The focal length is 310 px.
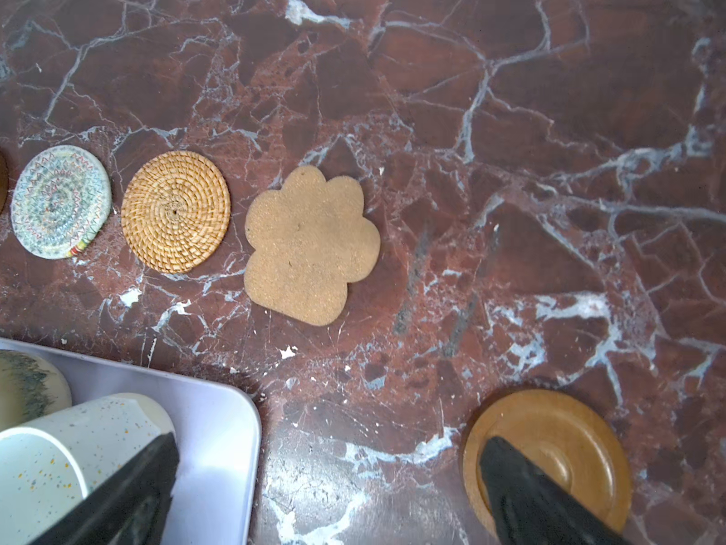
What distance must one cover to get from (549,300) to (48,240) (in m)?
0.45

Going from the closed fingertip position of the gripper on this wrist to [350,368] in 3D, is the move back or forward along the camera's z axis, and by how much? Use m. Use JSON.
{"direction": "forward", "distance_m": 0.160}

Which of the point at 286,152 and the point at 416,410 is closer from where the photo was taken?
the point at 416,410

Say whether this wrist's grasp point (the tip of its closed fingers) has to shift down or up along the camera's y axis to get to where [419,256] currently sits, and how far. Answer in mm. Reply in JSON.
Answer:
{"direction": "up", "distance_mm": 63}

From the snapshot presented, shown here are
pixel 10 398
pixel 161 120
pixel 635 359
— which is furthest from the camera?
pixel 161 120

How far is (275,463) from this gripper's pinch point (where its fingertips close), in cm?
19.0

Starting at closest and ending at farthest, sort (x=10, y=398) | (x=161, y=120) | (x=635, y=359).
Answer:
(x=10, y=398) → (x=635, y=359) → (x=161, y=120)

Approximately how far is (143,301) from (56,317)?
0.306 ft

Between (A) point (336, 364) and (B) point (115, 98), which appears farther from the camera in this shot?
(B) point (115, 98)

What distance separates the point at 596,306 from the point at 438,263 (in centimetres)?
11.8

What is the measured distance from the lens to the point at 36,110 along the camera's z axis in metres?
0.28

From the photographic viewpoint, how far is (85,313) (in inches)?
10.21

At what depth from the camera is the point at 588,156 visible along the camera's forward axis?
0.27 metres

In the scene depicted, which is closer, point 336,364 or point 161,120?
point 336,364

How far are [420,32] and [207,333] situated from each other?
310 mm

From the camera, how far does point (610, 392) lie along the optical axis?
251 millimetres

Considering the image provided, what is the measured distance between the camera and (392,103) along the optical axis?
0.895ft

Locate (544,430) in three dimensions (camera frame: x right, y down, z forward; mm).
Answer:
(129, 107, 240)

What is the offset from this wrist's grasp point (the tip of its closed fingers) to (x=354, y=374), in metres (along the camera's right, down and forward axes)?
(0.005, 0.027, 0.159)

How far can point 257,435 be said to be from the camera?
0.766 ft

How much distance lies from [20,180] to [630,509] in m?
0.58

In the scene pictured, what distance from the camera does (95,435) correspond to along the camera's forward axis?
17.2cm

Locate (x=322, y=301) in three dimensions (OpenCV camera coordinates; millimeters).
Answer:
(-35, 23, 251)

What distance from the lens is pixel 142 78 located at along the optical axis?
0.920ft

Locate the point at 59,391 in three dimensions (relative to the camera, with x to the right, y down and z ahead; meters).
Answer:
(-0.252, 0.093, 0.224)

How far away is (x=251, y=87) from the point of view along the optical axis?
277 mm

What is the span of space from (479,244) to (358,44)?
0.645 feet
